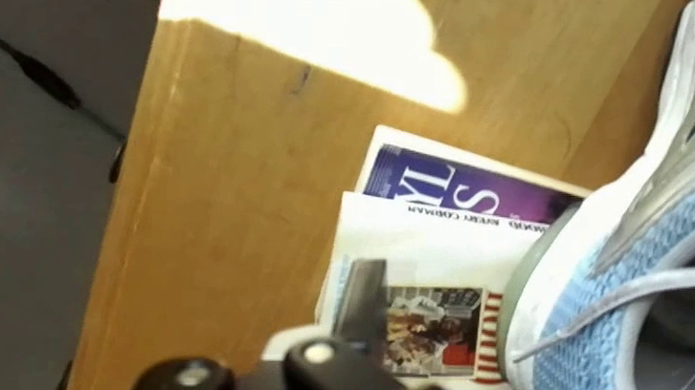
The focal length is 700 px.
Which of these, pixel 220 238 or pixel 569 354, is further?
pixel 220 238

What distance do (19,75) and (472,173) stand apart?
0.98 meters

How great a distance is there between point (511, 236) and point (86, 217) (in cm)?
103.2

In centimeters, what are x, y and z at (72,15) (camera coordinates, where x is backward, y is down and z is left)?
(-106.6, -25.4, 38.5)

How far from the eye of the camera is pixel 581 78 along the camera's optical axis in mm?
300

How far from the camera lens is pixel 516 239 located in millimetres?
290

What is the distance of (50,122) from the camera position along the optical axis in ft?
3.73

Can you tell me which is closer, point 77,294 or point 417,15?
point 417,15

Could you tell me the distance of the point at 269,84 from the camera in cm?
30.9

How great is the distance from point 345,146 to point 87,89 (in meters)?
0.89

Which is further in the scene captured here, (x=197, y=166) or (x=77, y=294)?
(x=77, y=294)

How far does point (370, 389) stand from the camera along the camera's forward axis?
103 mm

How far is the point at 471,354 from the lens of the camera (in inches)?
12.17

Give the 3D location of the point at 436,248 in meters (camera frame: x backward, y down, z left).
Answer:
(-0.290, 0.022, -0.037)

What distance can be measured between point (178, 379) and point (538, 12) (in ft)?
0.77

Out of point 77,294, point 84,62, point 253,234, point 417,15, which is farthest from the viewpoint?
point 77,294

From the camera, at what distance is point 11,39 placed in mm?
1085

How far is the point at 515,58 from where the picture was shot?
298 mm

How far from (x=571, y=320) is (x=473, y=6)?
0.14 meters

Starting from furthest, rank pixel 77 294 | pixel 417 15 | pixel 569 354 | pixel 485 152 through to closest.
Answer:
pixel 77 294
pixel 485 152
pixel 417 15
pixel 569 354

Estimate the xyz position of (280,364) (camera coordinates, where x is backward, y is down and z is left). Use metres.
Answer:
(-0.121, 0.029, 0.011)

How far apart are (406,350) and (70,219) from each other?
1011mm

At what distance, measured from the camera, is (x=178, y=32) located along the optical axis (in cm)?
30.4
